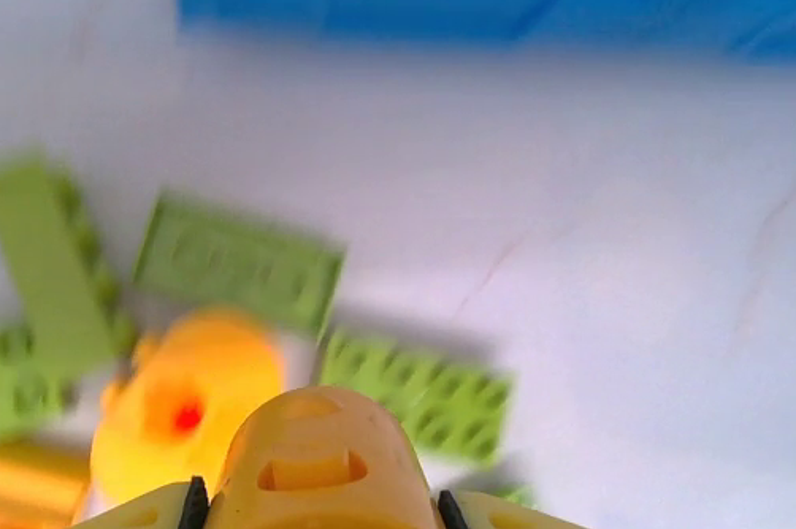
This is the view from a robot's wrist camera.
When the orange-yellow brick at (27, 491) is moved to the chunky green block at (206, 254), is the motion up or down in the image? Up.
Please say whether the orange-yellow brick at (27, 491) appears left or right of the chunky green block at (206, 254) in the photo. Left.
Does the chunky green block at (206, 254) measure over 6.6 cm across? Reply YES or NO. NO.
